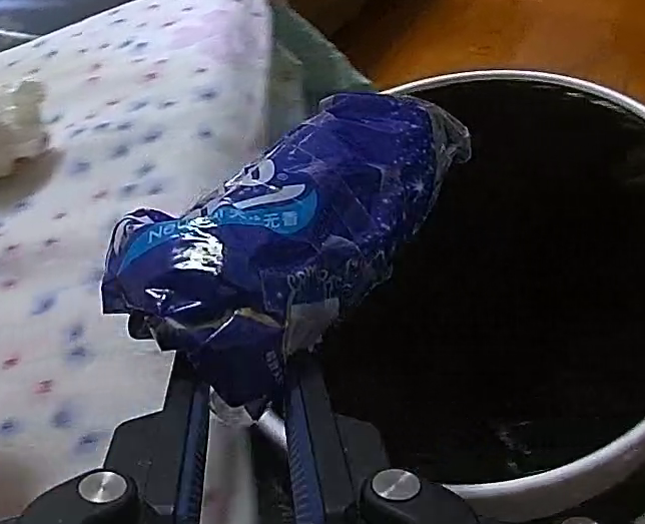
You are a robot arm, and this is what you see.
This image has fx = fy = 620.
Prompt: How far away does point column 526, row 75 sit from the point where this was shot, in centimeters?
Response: approximately 26.8 centimeters

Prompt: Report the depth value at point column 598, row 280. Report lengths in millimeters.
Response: approximately 284 millimeters

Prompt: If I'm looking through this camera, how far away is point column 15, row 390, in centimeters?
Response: approximately 20.2 centimeters

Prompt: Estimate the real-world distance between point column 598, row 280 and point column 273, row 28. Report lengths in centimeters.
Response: approximately 26.3 centimeters

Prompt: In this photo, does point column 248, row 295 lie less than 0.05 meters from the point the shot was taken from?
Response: no

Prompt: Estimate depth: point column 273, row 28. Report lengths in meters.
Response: approximately 0.398 meters

